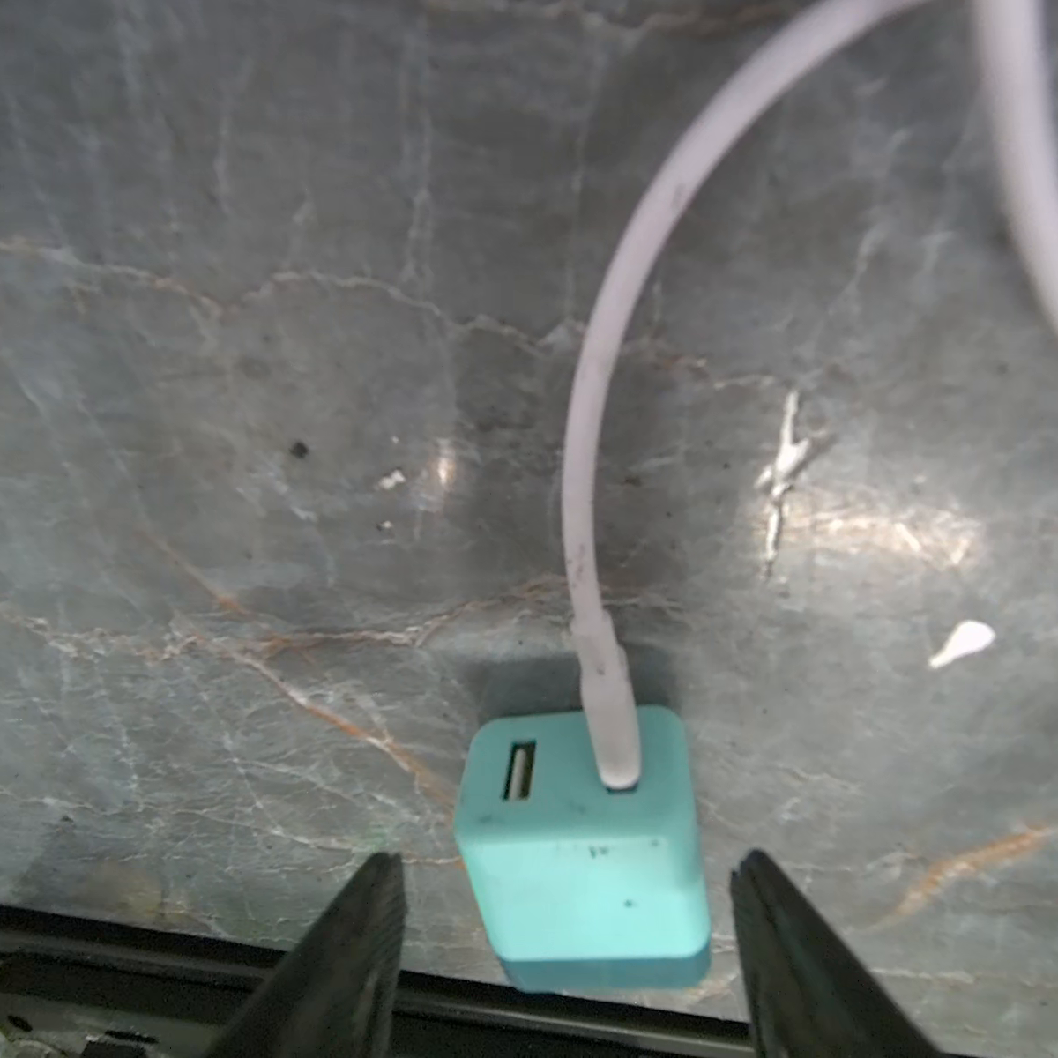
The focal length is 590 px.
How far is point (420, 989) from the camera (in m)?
0.177
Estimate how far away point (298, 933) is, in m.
0.167
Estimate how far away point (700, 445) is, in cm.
8.6
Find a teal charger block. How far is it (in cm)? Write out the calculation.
Pixel: (584, 865)
Endpoints: (567, 712), (593, 990)
Span in pixels = √((593 - 567)² + (990 - 712)²) = 279 px
True span ≈ 4.9 cm
Depth = focal length × true span / span in pixels = 590 × 4.9 / 279 = 10.4 cm
